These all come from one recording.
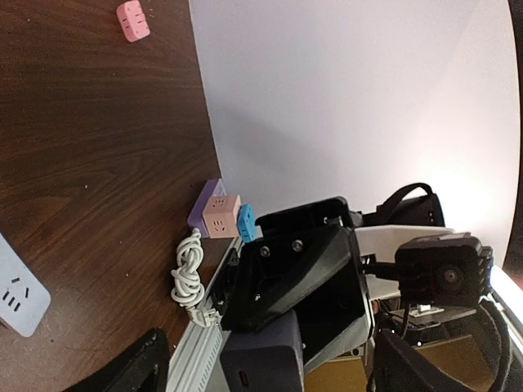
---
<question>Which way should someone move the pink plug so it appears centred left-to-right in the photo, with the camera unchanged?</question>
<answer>right</answer>
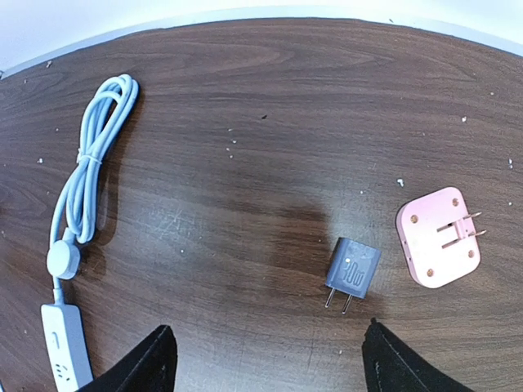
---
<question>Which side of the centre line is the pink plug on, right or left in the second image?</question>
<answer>right</answer>
